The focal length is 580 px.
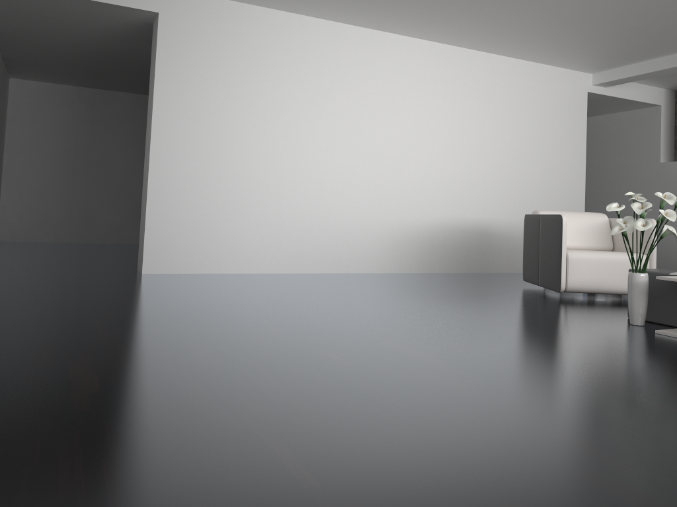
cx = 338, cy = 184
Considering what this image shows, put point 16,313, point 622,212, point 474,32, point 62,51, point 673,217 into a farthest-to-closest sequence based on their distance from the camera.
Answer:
1. point 622,212
2. point 62,51
3. point 474,32
4. point 673,217
5. point 16,313

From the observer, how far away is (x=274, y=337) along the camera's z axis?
2669 mm

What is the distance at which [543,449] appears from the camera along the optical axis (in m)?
1.49

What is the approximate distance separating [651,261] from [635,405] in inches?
119

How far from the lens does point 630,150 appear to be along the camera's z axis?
8.30 m

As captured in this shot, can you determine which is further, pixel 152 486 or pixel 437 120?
pixel 437 120

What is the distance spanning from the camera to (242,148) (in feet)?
17.6

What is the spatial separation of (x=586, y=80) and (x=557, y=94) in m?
0.54

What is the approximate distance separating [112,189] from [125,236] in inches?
28.5

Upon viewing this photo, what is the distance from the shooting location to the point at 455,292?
15.2 ft

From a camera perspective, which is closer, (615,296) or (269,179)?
(615,296)

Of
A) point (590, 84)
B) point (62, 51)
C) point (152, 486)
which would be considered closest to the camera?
point (152, 486)

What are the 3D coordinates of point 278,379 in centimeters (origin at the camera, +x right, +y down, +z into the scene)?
(-21, 68, 201)

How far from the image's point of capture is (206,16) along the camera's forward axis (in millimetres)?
5245

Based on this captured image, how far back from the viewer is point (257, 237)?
212 inches

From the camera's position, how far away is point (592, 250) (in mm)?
4744

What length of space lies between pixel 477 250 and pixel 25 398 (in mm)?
5388

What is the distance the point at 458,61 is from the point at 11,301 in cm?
491

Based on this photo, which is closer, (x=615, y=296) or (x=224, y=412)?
(x=224, y=412)

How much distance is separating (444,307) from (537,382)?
1691 mm

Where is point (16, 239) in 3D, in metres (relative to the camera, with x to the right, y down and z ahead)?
(-4.45, 0.78, 8.05)

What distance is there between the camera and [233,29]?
535 centimetres

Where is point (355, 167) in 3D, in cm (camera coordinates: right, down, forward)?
(17, -17, 585)
